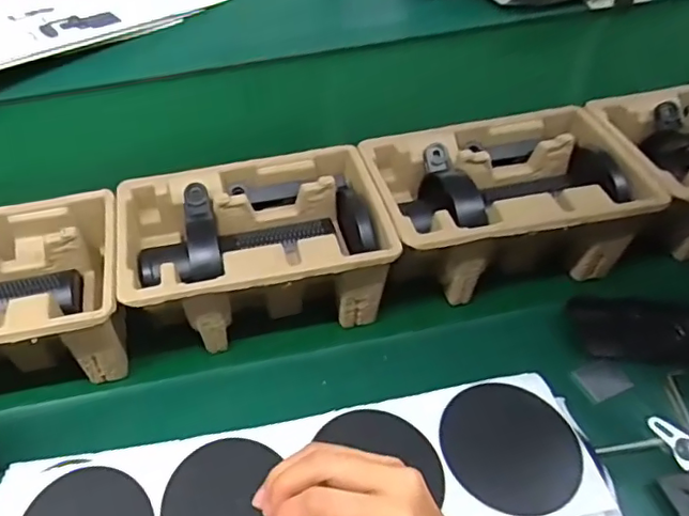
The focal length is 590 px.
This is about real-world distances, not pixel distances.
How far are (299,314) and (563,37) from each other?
31.88 inches

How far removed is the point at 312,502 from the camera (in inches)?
11.49

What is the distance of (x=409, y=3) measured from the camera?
1.06m

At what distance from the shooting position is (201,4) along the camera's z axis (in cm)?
96.0

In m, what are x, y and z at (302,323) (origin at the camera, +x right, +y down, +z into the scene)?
(-0.041, 0.060, 0.558)

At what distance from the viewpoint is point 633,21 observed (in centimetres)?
96.7

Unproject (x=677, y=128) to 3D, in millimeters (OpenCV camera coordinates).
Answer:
(305, -122, 597)

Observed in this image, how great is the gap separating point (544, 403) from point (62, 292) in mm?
386

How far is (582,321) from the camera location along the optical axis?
532mm

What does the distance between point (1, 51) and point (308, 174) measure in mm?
573

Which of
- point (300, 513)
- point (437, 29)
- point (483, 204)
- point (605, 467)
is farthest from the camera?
point (437, 29)

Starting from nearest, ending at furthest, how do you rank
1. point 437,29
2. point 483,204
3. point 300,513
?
point 300,513 → point 483,204 → point 437,29

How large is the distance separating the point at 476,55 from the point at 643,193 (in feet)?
2.56

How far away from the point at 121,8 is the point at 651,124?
787 millimetres

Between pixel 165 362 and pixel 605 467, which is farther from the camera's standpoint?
pixel 165 362

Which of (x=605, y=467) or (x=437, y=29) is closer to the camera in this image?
(x=605, y=467)

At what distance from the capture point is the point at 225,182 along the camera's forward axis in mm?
533

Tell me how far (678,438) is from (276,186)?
1.188 feet

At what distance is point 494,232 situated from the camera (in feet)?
1.62

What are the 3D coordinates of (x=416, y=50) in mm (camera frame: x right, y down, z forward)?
(149, -442, 1274)

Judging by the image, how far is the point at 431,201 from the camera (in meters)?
0.58

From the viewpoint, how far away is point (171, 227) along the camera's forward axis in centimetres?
53.5
